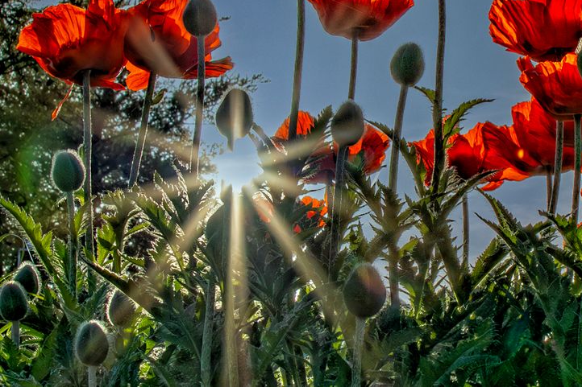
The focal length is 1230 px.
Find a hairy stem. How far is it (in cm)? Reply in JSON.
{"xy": [438, 84], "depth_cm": 97.4}
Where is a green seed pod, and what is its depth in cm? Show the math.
Pixel: (234, 116)
Endpoints: (230, 150), (238, 88)
Size in the image = √((238 − 230)² + (150 − 88)²) = 63 px
True size ≈ 4.1 cm
Distance from the camera = focal length × true size ÷ size in the image = 1230 × 4.1 ÷ 63 = 80.0 cm
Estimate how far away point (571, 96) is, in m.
0.981
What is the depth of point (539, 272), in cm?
82.1
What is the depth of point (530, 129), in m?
1.133
